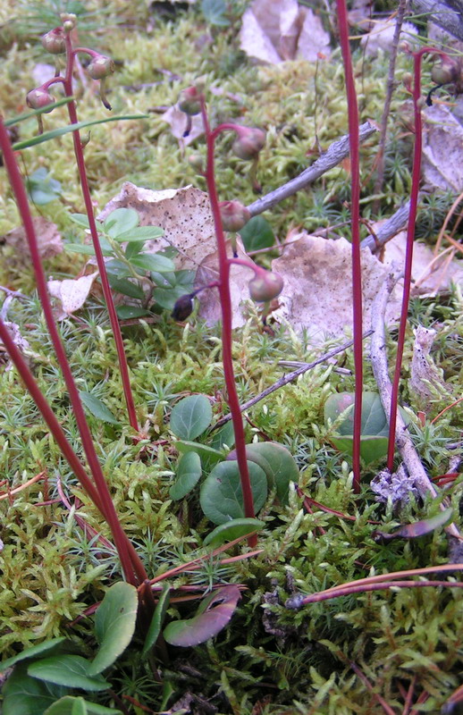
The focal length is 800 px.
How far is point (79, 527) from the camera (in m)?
0.271
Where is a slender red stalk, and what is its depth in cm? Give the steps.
Pixel: (226, 326)
Endpoints: (201, 97), (251, 544)
Span in pixels = √((251 - 201)² + (544 - 97)²) = 450 px
True span ≈ 12.7 cm
Distance = focal length × true span / span in pixels = 800 × 12.7 / 450 = 22.6 cm
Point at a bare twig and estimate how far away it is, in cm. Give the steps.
Pixel: (288, 378)
Endpoints: (211, 428), (370, 330)
Span in pixels = √((370 - 211)² + (428 - 330)²) = 187 px
True span ≈ 6.7 cm
Distance = focal length × true span / span in pixels = 800 × 6.7 / 187 = 28.7 cm
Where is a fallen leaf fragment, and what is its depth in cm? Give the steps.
Pixel: (71, 292)
Endpoints: (57, 316), (97, 272)
Span in pixels = √((97 - 57)² + (316 - 272)²) = 59 px
True span ≈ 2.6 cm
Distance = focal length × true span / span in pixels = 800 × 2.6 / 59 = 35.3 cm
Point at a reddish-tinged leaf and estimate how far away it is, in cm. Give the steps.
Pixel: (416, 527)
Endpoints: (374, 540), (450, 517)
Span in pixels = √((450 - 374)² + (540 - 517)²) = 79 px
True span ≈ 2.4 cm
Distance = focal length × true span / span in pixels = 800 × 2.4 / 79 = 24.3 cm
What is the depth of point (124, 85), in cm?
49.0
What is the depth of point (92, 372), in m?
0.324
